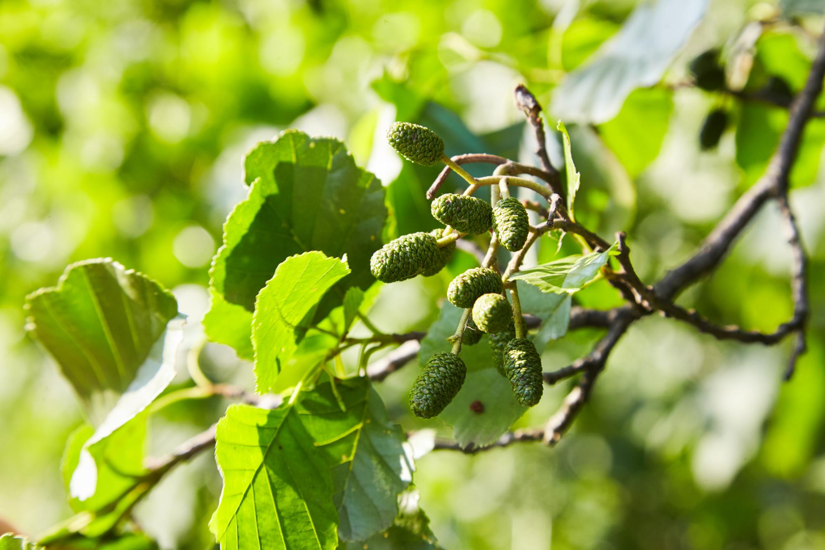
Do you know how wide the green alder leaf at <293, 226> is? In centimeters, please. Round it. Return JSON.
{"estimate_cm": 4}
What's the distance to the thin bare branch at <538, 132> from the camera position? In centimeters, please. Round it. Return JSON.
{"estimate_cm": 21}
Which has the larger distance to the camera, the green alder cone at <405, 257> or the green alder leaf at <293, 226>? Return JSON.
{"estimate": "green alder leaf"}
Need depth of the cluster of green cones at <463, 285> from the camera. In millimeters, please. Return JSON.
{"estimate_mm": 176}
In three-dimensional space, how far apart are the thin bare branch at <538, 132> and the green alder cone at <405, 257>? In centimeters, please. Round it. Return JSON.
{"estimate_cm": 6}
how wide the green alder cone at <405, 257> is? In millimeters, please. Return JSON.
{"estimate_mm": 9}
